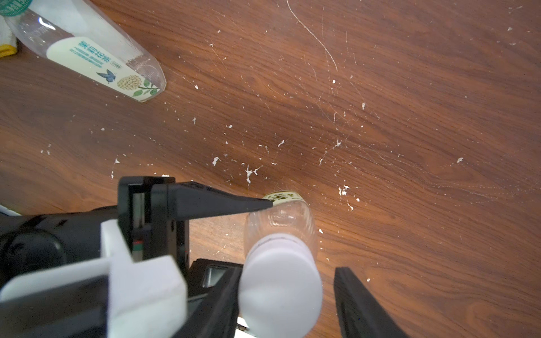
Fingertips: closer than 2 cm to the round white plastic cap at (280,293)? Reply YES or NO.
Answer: YES
